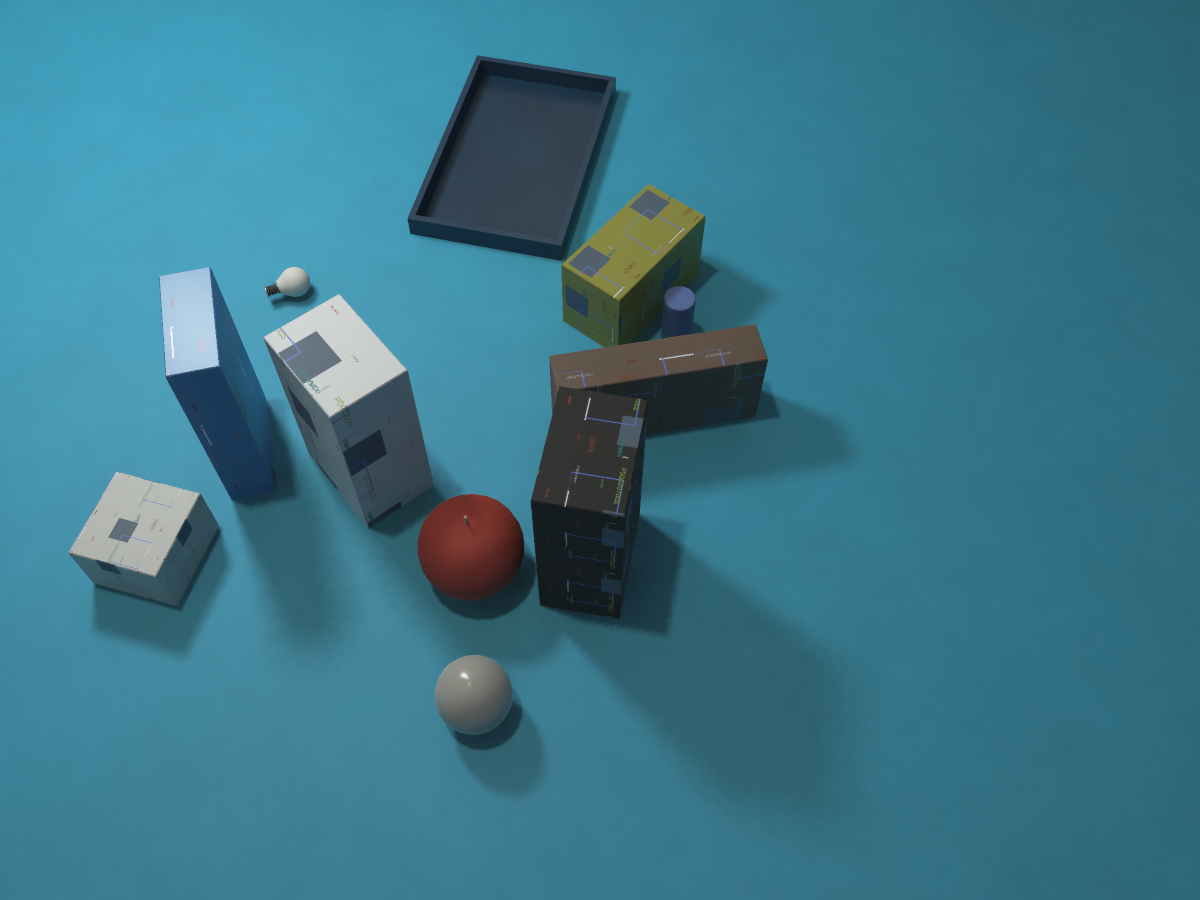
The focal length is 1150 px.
Quick one: depth of the tray near [514, 158]?
a: 0.744 metres
b: 1.160 metres
b
So how far away from us is the bulb near [290, 283] in this picture?
a: 1.046 metres
b: 1.833 metres
a
Is it the case that the box near [674, 376] is closer to the camera than the surface at [498, 270]?
a: Yes
b: No
a
quick q: the surface at [568, 181] farther from cam than the surface at [982, 479]?
a: Yes
b: No
a
Can you estimate how far the surface at [498, 270] is from the box near [674, 376]?
a: 0.522 metres
b: 0.121 metres
c: 0.252 metres
c
Does the surface at [304, 441] or the surface at [1159, 56] sit farther from the camera?
a: the surface at [1159, 56]
b: the surface at [304, 441]
a
